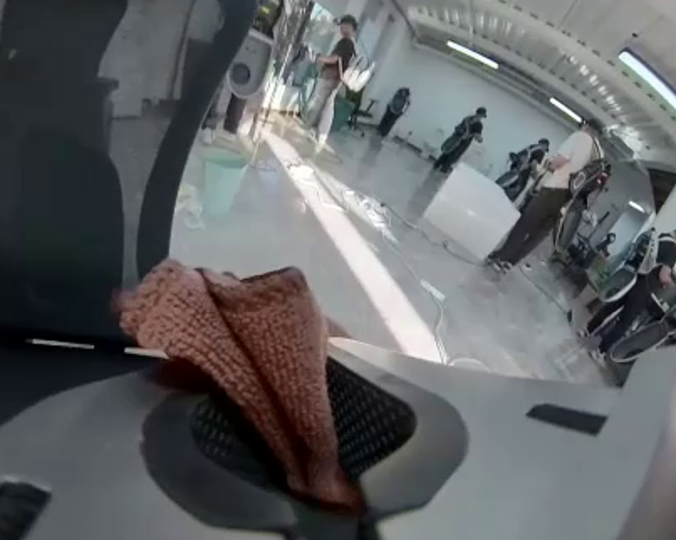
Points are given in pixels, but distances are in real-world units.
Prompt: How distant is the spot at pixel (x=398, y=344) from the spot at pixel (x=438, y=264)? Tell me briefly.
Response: roughly 1.01m

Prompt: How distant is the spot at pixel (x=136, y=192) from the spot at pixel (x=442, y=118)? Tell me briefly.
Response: roughly 5.58m

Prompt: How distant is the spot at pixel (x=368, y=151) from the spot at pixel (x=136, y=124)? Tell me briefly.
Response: roughly 3.91m

